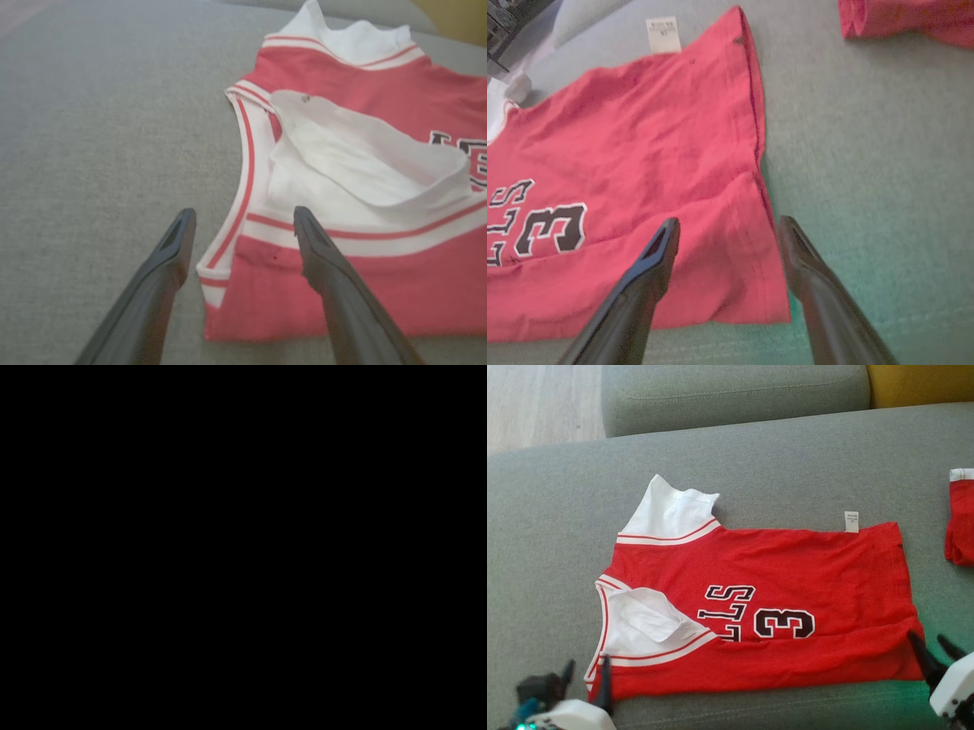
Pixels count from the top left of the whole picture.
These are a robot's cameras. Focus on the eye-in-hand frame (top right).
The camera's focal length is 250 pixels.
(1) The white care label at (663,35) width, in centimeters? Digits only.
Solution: 2.7
